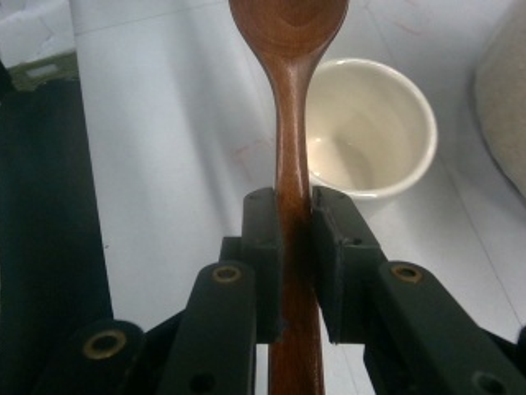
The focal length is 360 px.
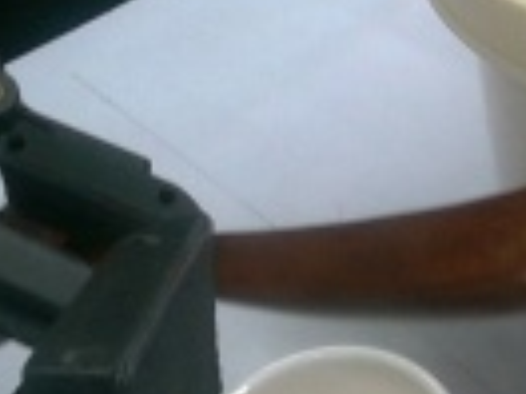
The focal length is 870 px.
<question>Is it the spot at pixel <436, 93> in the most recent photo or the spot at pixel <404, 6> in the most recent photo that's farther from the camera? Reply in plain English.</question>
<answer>Farther: the spot at pixel <404, 6> in the most recent photo</answer>
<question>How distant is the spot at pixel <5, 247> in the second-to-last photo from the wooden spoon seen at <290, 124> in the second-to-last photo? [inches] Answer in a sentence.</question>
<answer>I'd say 10.2 inches.</answer>
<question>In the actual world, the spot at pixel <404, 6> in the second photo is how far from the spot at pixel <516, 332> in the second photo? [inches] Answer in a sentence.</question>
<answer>I get 9.5 inches.</answer>
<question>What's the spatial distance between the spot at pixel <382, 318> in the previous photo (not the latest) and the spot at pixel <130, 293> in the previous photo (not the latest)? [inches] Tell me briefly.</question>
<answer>Straight line: 6.2 inches.</answer>
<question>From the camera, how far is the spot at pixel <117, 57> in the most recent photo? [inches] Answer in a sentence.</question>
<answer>The depth is 20.0 inches.</answer>
